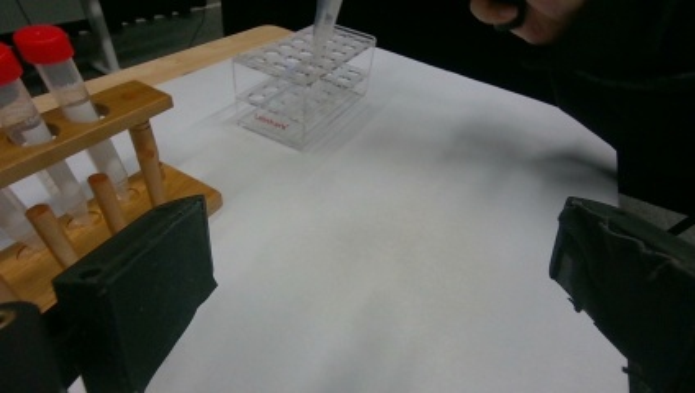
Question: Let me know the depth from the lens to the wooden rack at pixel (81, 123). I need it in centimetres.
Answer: 20.1 cm

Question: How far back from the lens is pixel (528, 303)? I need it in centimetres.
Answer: 25.2 cm

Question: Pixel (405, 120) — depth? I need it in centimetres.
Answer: 42.7 cm

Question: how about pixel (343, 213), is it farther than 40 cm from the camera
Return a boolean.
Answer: False

